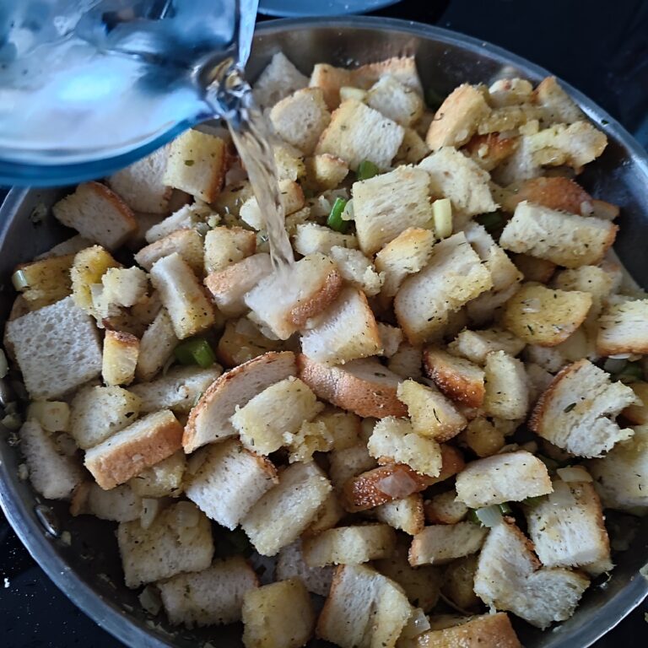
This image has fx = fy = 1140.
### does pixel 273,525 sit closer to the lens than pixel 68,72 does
Nope

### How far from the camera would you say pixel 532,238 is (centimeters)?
41.4

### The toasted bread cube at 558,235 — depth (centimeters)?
41.5

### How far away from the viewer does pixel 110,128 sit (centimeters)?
33.6

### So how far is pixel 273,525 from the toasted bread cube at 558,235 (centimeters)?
14.6

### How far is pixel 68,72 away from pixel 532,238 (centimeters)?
17.5

